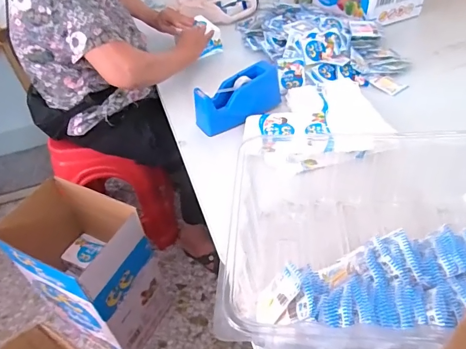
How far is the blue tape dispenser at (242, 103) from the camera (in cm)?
90.5
